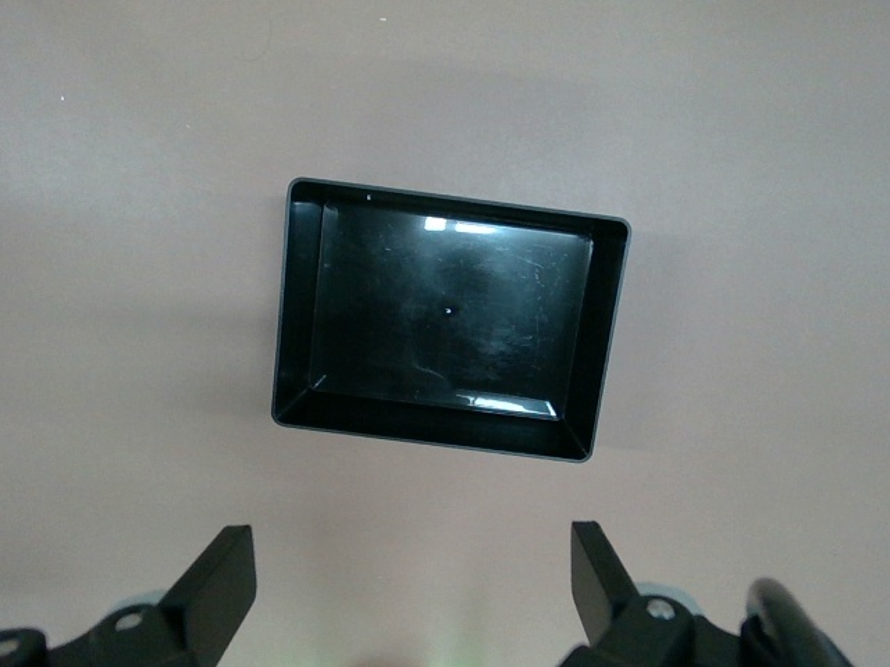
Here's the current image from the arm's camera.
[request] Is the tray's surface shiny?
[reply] Yes, it shows bright light reflections.
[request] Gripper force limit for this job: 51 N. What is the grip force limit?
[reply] 51 N
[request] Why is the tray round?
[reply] It isn't; it's rectangular.
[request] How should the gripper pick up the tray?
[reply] Pinch one of its side walls at the rim and lift slowly to keep it level.
[request] What translation of the gripper, in its own frame, lands the fingertips on the box at pixel x=299, y=307? (Unit: centimeters) Roughly is fine.
[reply] left 14 centimeters, up 4 centimeters, forward 41 centimeters
